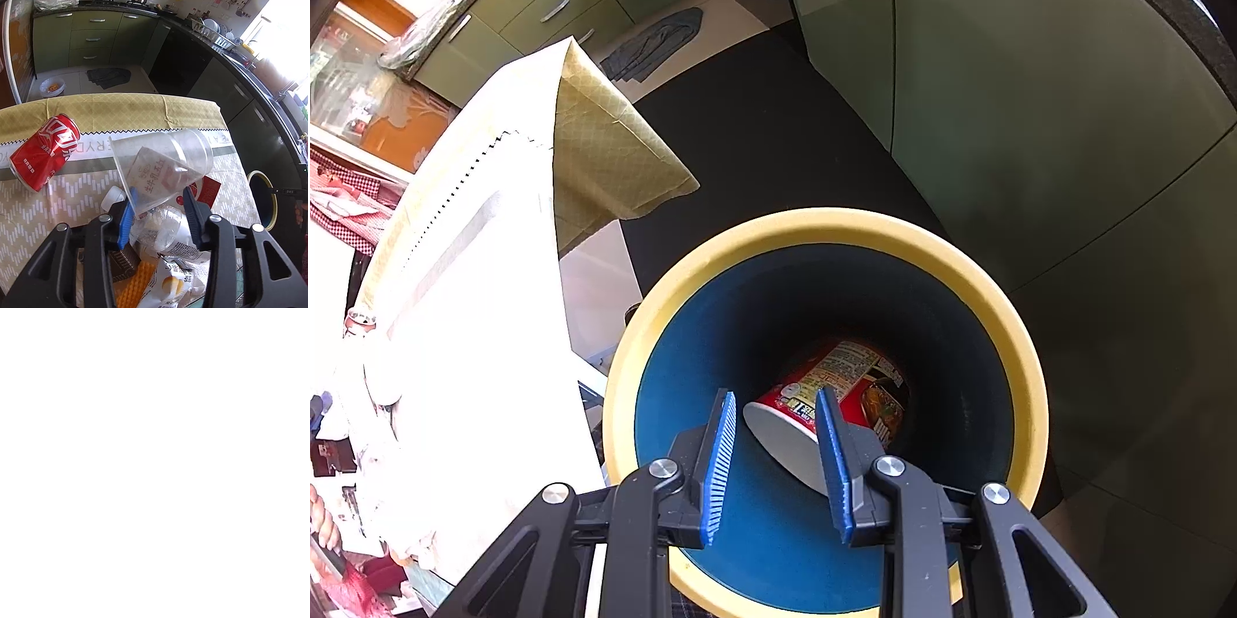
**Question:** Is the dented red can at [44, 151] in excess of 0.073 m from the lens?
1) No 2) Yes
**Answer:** 2

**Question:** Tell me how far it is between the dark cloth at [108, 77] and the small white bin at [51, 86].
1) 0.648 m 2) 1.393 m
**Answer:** 1

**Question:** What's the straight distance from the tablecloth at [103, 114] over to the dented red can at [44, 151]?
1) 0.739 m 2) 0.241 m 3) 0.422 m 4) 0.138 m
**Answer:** 4

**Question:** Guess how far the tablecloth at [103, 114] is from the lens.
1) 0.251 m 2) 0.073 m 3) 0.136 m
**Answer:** 1

